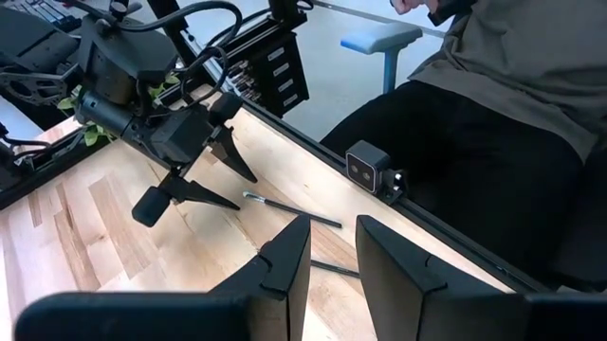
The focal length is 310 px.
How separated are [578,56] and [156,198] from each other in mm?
667

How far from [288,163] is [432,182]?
301mm

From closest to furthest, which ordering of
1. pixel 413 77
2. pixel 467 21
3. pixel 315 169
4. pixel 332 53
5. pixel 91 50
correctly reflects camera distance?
pixel 91 50, pixel 315 169, pixel 467 21, pixel 413 77, pixel 332 53

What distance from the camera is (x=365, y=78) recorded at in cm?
180.2

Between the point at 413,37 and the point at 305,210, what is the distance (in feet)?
2.018

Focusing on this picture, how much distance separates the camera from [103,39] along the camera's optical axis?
27.8 centimetres

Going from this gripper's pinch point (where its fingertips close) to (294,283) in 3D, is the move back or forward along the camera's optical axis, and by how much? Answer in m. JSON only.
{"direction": "back", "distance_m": 0.046}

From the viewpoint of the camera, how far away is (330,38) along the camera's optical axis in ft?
7.212

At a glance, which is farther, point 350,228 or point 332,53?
point 332,53

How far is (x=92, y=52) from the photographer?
11.31 inches

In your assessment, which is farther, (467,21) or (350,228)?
(467,21)

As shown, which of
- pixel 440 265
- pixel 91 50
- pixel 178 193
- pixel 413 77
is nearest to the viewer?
pixel 440 265

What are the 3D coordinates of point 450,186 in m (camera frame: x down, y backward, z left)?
(0.023, -0.548, -0.257)

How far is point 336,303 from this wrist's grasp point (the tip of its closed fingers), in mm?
214

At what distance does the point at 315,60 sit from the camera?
2.047 metres

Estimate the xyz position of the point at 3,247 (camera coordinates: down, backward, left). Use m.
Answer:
(0.107, -0.438, 0.435)

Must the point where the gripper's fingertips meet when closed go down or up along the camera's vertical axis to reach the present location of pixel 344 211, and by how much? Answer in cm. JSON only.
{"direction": "down", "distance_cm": 2.5}

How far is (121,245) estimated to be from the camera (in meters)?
0.395

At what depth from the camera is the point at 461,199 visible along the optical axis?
0.521m

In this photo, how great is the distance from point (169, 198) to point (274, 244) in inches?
11.66

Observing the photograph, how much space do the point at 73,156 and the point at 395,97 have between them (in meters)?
0.641

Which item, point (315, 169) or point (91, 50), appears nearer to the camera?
point (91, 50)

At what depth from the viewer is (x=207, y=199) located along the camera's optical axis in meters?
0.366

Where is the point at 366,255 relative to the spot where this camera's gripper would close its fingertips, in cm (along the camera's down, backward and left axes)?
(0.6, 1.7, -0.8)

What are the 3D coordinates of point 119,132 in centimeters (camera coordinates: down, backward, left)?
(-4.5, -33.1, 20.2)

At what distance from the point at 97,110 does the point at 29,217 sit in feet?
0.941

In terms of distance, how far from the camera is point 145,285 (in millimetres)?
351
